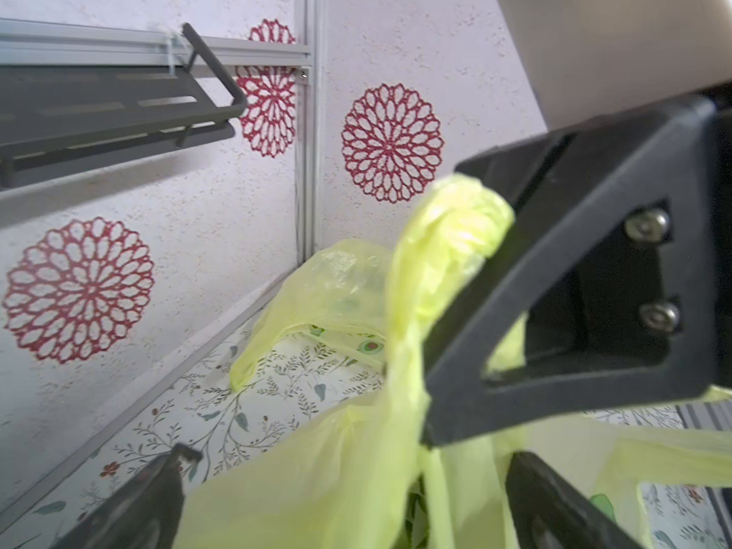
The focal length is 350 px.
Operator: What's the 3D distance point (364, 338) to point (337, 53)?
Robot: About 19.3 in, straight-line.
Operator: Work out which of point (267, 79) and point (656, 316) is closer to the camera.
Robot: Point (656, 316) is in front.
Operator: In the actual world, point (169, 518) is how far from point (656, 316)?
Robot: The distance is about 5.0 in.
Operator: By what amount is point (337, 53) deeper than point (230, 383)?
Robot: Point (337, 53) is farther by 4.5 in.
